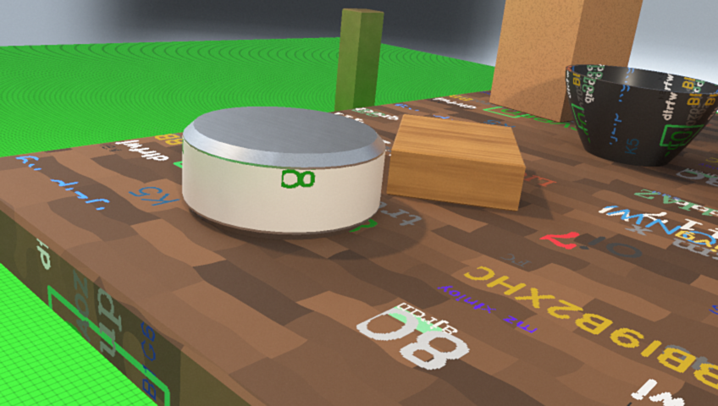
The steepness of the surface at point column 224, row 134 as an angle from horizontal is 0 deg.
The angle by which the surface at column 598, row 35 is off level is 90 deg.
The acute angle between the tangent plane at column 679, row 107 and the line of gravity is 16 deg.
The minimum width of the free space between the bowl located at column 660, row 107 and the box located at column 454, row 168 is 6.1 cm.
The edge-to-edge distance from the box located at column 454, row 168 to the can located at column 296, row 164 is 1.1 cm.
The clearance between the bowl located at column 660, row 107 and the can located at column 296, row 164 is 16.6 cm.
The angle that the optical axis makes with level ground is 20 deg.
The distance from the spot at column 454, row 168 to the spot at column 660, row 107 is 15.1 cm.
